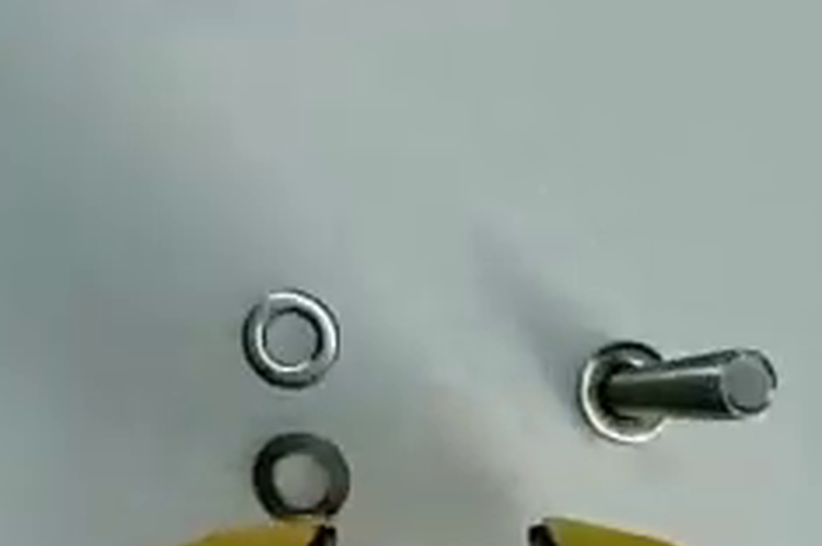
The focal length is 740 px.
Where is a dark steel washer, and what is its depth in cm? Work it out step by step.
Position in the image: (302, 474)
Opposite edges: (253, 477), (348, 477)
Apparent size = 348 - 253 = 95 px
Real size ≈ 2.0 cm
Distance = focal length * real size / apparent size = 740 * 2.0 / 95 = 15.6 cm
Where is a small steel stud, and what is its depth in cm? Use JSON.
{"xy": [673, 393], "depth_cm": 11.3}
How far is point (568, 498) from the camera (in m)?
0.14
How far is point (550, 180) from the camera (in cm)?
16.3
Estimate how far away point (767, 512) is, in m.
0.14
